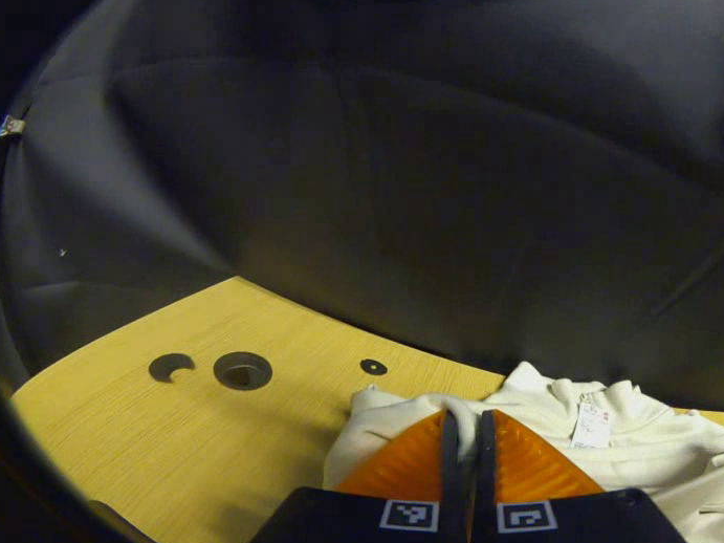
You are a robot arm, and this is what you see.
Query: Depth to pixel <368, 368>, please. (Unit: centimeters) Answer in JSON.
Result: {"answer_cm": 30.5}
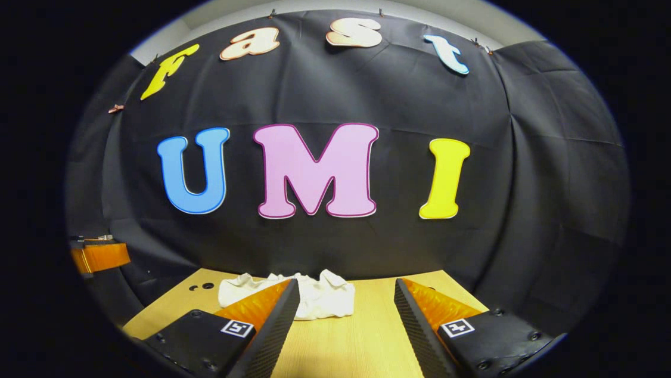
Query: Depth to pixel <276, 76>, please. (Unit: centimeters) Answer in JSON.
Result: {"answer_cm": 48.8}
